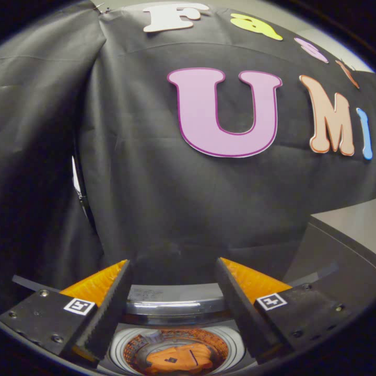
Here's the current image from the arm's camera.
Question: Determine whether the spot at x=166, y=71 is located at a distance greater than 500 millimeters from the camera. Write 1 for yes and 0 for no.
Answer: 0

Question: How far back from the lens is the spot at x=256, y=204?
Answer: The spot at x=256, y=204 sits about 377 millimeters away.

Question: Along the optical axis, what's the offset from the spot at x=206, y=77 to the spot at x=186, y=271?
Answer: About 105 millimeters.

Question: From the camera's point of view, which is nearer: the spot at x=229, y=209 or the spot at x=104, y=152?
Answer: The spot at x=104, y=152 is closer.

